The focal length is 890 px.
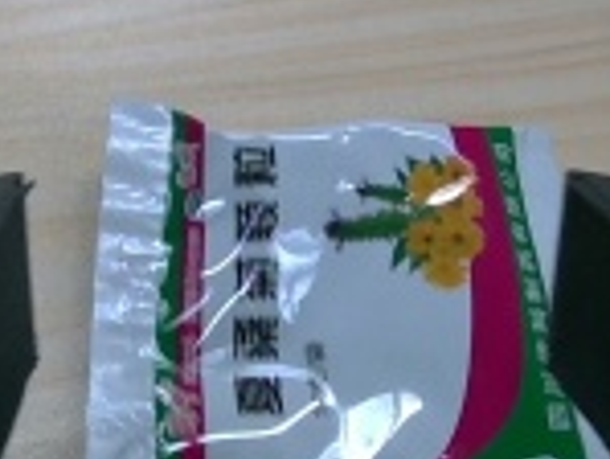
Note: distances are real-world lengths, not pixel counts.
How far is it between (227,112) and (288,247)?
1.45 inches

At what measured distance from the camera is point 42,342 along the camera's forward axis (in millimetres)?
141

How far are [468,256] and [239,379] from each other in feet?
0.14

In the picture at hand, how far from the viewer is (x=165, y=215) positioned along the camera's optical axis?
0.461ft

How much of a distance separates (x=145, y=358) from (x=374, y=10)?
93mm

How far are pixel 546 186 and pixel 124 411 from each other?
0.272 feet

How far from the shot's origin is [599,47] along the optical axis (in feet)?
0.63

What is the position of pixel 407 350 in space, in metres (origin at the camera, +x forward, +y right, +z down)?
(0.143, 0.016, 0.019)

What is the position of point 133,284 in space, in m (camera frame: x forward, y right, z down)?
(0.137, -0.027, 0.008)

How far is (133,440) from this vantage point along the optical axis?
0.13 metres

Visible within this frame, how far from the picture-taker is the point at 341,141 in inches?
6.00

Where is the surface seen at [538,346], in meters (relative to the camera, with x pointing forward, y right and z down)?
(0.145, 0.036, 0.018)

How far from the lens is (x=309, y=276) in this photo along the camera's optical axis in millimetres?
144

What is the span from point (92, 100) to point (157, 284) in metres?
0.05

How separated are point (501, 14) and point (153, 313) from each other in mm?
104

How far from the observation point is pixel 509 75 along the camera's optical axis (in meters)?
0.18

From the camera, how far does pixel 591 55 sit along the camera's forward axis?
0.19 meters

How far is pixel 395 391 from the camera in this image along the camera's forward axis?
14.0 cm
